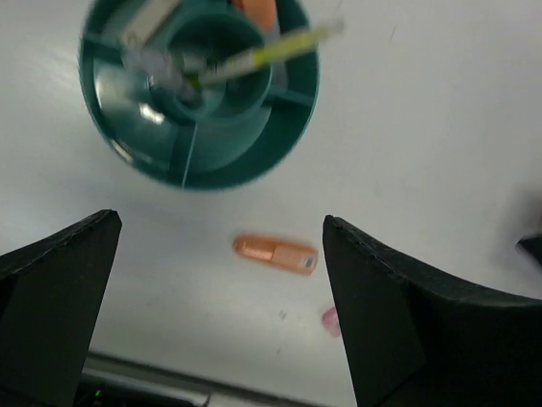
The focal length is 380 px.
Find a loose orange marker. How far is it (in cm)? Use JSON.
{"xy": [274, 254], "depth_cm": 35.8}
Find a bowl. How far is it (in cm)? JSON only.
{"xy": [296, 121], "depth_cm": 26.9}
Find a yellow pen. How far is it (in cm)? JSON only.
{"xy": [265, 50], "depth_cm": 20.8}
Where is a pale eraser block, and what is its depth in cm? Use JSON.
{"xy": [151, 12], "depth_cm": 25.2}
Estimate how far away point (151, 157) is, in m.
0.29
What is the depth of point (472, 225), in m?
0.44
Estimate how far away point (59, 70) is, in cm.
29.3
